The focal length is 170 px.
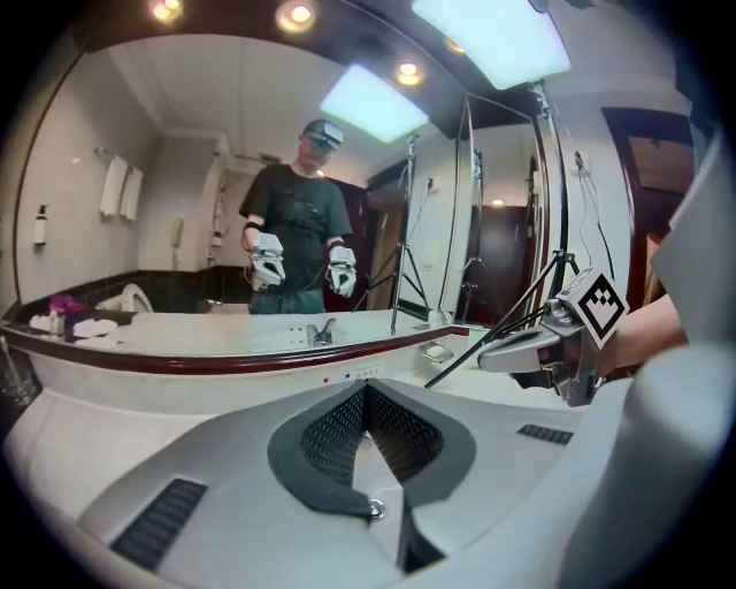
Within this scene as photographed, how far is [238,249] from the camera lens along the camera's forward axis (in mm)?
1692

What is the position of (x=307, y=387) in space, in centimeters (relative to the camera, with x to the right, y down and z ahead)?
(-12.0, 19.7, 32.2)

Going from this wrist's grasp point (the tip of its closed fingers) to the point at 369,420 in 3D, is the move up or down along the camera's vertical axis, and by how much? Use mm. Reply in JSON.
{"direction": "down", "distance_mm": 29}

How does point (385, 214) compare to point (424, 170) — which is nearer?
point (424, 170)

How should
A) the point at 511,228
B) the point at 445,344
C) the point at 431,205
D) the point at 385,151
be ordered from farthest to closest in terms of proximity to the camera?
the point at 385,151, the point at 431,205, the point at 511,228, the point at 445,344

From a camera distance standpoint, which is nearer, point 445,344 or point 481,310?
point 445,344

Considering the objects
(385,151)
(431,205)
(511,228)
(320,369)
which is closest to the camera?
(320,369)

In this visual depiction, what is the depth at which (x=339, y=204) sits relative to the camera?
2.851 ft

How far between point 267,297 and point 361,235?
1322 mm

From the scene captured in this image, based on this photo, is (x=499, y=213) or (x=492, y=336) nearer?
(x=492, y=336)

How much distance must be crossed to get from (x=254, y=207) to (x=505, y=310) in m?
1.274

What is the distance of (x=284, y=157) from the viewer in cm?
150.3

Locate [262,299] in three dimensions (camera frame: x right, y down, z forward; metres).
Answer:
(-0.501, 0.038, 0.772)

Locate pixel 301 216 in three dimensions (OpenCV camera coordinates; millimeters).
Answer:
(-305, -360, 764)

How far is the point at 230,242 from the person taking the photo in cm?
162.0

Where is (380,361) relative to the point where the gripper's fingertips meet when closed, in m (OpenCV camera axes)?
(0.028, 0.123, 0.309)

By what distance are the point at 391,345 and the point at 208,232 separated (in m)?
2.009

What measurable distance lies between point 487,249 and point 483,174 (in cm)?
43.7

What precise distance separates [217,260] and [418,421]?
2.300 m

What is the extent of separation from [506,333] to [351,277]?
0.519m

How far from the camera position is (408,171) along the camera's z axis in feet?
2.386

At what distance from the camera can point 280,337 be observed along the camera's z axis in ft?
2.005

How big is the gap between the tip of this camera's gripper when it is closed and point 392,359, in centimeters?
36.2

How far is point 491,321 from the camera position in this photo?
756mm

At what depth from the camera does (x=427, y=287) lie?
1015mm

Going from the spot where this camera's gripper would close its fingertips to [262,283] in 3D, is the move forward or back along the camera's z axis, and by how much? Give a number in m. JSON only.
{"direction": "forward", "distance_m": 0.358}

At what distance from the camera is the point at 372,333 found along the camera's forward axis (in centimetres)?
77.7
